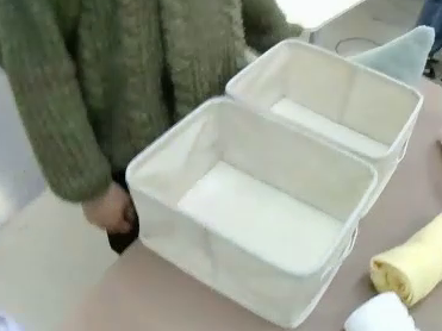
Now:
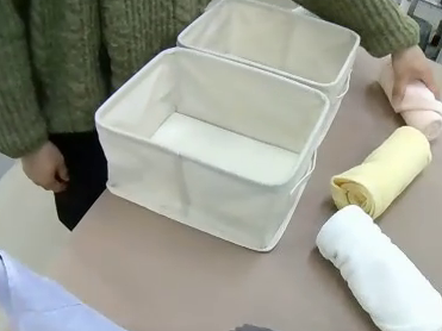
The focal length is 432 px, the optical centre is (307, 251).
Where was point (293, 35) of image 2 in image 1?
[353, 88]
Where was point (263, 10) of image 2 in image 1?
[324, 57]
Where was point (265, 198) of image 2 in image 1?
[290, 284]
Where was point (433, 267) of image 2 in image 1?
out of view
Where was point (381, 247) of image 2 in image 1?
out of view
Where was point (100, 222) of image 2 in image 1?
[128, 273]
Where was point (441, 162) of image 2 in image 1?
out of view
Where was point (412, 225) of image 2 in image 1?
out of view
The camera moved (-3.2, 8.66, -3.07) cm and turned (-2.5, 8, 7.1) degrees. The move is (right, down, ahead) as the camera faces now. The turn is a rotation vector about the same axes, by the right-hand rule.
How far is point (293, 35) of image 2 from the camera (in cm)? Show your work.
Match in image 1: (353, 88)
Lens distortion: too large to triangulate
Depth by eye ≈ 78.7 cm
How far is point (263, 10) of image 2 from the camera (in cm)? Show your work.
Match in image 1: (324, 57)
Lens distortion: too large to triangulate
Depth by eye ≈ 75.9 cm
